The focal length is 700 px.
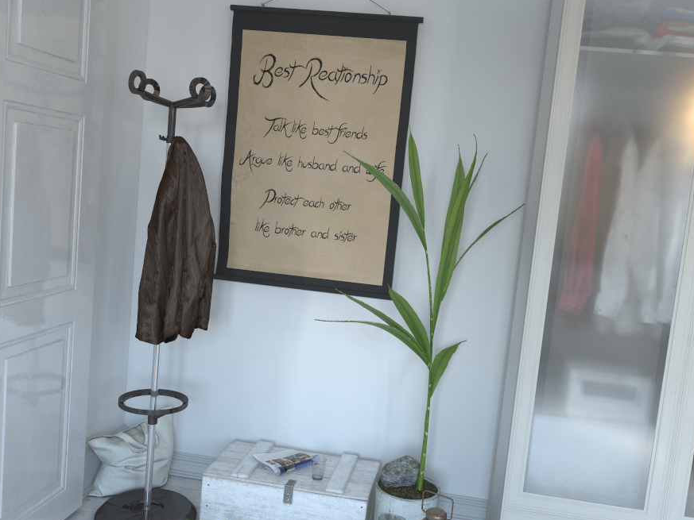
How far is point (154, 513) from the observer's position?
2.70 meters

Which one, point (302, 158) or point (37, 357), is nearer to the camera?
point (37, 357)

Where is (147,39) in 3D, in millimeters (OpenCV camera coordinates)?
(-841, -933, 3013)

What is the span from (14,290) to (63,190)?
15.1 inches

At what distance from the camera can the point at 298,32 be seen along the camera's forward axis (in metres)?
2.86

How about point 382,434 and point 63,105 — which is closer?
point 63,105

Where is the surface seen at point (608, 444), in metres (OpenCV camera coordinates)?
(1.49, 1.05, 3.95)

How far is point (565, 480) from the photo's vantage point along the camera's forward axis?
13.8 ft

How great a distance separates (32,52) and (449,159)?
1.53 m

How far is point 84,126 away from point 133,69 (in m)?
0.56

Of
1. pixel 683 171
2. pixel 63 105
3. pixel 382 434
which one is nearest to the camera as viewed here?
pixel 63 105

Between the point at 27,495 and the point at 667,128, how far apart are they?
405 centimetres

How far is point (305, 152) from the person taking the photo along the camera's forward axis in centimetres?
290

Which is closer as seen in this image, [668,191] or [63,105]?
[63,105]

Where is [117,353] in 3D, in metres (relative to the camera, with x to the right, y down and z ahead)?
(-0.99, 0.40, 3.06)

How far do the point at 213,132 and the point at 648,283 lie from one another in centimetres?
265

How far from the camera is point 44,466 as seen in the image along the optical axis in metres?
2.45

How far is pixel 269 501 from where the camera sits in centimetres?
266

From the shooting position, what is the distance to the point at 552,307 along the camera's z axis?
4819 millimetres

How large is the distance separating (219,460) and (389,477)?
70 centimetres

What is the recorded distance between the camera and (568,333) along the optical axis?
177 inches

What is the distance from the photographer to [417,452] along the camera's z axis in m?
2.97

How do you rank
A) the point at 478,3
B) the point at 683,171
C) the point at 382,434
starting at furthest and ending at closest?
the point at 683,171, the point at 382,434, the point at 478,3
